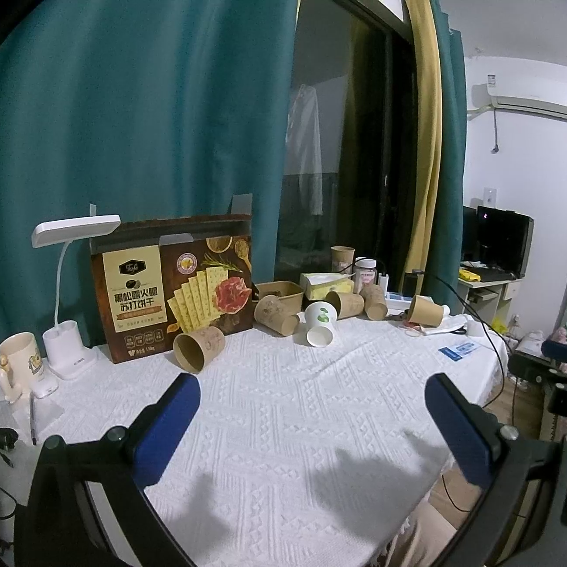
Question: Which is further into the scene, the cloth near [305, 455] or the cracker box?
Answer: The cracker box.

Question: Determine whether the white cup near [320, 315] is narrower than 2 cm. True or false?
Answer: False.

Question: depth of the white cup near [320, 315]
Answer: 55.3 cm.

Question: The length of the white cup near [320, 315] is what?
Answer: 9.9 cm.

